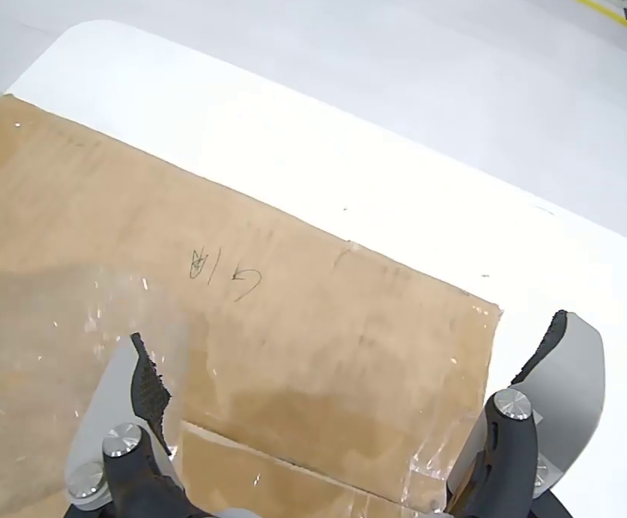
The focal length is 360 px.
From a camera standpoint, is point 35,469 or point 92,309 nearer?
point 35,469

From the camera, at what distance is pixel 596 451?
0.32m

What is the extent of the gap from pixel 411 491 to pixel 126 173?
213 mm

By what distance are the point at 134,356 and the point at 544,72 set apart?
2185 mm

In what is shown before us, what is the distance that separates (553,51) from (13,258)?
2.38 meters

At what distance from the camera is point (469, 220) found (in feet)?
1.40

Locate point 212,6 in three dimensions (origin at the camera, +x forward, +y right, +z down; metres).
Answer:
(1.537, -0.402, -0.987)

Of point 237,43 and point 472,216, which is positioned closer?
point 472,216

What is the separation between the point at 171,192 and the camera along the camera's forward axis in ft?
0.66

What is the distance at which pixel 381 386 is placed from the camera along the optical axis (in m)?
0.17

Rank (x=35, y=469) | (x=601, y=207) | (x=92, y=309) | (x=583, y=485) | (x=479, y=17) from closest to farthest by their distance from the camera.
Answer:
(x=35, y=469), (x=92, y=309), (x=583, y=485), (x=601, y=207), (x=479, y=17)

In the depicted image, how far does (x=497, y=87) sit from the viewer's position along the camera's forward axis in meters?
1.58

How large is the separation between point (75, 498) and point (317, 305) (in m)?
0.12

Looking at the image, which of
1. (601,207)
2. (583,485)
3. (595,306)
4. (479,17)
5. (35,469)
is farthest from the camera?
(479,17)

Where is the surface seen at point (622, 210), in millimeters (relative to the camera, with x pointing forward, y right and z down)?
(1374, 1286, -216)

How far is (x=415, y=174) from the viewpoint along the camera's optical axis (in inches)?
17.49

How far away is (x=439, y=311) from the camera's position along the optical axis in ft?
0.64

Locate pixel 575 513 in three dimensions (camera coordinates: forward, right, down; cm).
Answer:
(29.4, 25.5, 24.9)

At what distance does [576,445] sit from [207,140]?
427 mm

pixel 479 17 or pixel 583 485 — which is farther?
pixel 479 17

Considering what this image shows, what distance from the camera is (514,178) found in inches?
53.20

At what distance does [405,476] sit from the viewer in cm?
15.5

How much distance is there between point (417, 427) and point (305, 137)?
0.36m
